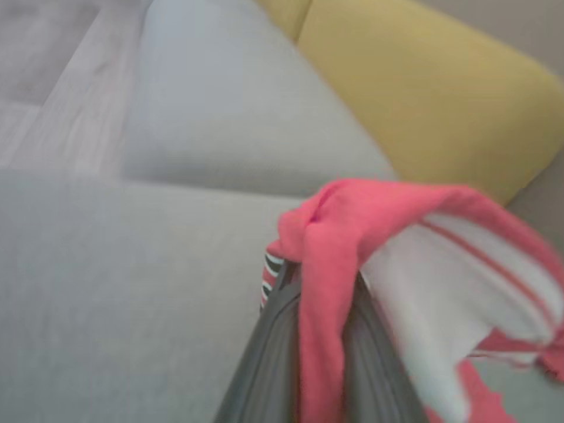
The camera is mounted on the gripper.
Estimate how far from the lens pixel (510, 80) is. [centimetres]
52.9 centimetres
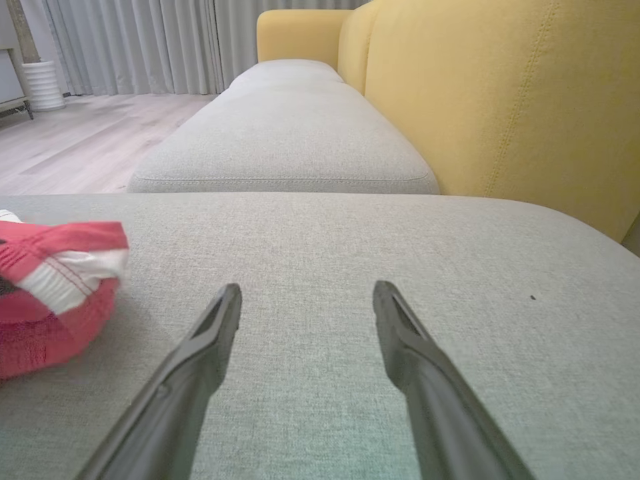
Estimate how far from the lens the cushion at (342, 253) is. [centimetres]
26.7 centimetres
